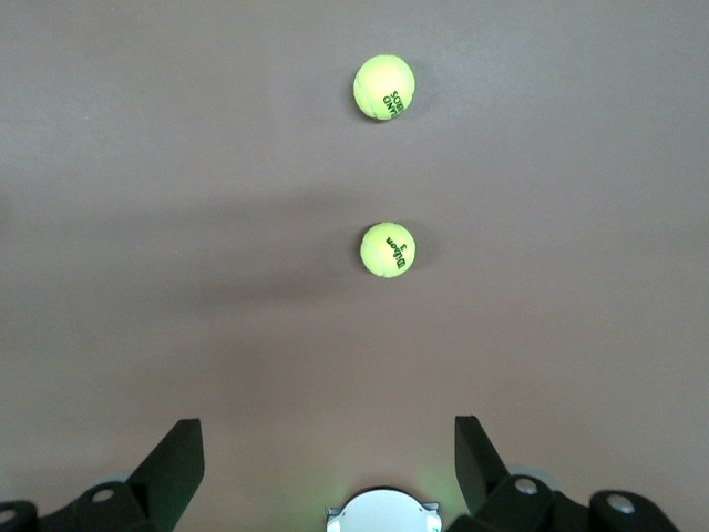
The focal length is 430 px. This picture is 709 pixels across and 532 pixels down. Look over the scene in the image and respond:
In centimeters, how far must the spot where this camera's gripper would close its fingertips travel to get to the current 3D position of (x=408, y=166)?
42.6

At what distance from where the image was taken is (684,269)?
57.2cm

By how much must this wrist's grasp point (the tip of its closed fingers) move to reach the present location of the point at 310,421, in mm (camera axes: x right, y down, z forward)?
(-60, 175, 490)

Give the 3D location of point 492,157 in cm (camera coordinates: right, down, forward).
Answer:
(16.9, -13.7, 53.4)

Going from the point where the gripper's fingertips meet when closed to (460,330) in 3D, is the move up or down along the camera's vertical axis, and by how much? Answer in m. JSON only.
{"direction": "down", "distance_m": 0.029}

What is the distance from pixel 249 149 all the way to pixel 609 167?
453 mm

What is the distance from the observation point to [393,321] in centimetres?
60.3

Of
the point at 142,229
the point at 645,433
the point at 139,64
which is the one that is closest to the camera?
the point at 139,64

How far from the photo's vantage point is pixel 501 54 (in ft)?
1.637

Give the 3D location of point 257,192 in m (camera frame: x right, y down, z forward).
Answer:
(-0.128, -0.097, 0.552)

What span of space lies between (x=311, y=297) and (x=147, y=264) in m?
0.228

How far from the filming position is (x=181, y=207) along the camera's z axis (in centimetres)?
55.9

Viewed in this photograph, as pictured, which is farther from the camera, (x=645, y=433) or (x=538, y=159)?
(x=645, y=433)

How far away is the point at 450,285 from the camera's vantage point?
585 mm

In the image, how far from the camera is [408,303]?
594 millimetres

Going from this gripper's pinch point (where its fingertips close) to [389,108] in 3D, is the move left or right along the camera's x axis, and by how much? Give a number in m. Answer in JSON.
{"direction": "right", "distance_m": 0.046}

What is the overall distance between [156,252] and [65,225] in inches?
4.90

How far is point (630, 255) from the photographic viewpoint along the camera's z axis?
0.567m

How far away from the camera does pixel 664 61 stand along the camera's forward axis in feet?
1.631

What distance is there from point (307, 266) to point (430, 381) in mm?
248

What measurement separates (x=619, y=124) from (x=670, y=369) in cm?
36.3

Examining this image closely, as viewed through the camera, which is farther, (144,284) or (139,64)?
(144,284)

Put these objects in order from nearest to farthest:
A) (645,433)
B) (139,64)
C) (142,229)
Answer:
(139,64)
(142,229)
(645,433)

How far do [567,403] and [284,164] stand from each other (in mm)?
535

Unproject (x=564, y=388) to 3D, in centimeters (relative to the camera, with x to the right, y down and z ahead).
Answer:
(30.6, 17.8, 62.9)

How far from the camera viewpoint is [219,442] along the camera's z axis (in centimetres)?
66.7
